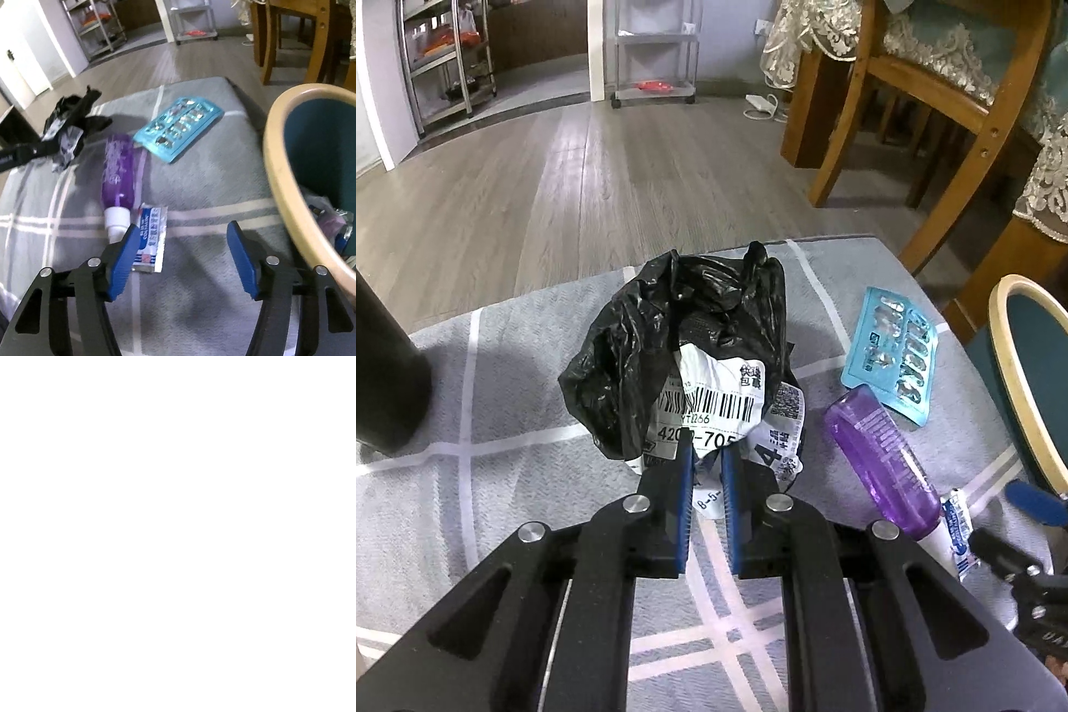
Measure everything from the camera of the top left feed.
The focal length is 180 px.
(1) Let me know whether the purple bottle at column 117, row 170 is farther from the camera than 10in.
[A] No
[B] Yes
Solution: [A] No
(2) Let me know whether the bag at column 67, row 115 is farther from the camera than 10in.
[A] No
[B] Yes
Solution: [A] No
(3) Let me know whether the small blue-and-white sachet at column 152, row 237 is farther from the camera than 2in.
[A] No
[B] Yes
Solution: [B] Yes
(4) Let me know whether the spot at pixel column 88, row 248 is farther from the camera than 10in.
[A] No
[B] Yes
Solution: [A] No
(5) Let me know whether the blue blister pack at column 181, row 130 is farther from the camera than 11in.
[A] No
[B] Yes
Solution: [A] No
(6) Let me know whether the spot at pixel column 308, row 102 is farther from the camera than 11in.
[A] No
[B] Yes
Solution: [A] No
